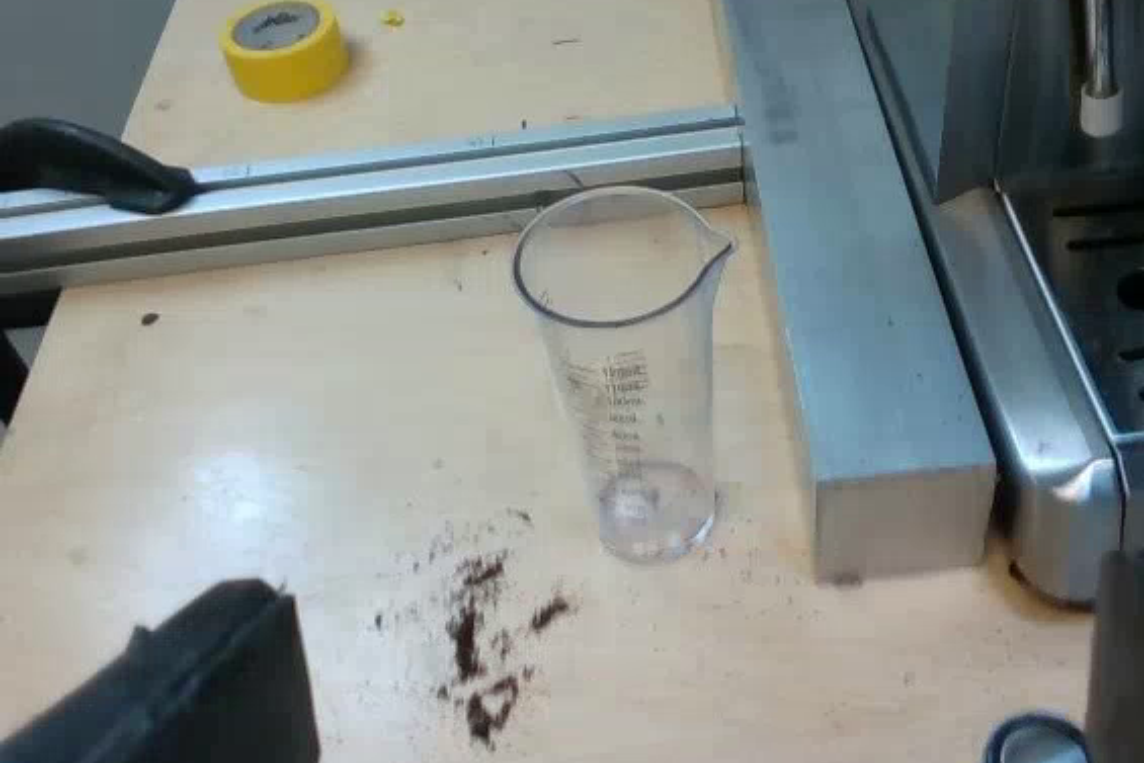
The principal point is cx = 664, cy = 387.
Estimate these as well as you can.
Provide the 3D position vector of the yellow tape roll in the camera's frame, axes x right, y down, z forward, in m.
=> (-0.180, -0.160, 0.589)
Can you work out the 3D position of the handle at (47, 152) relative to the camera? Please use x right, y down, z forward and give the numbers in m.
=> (-0.259, -0.098, 0.520)
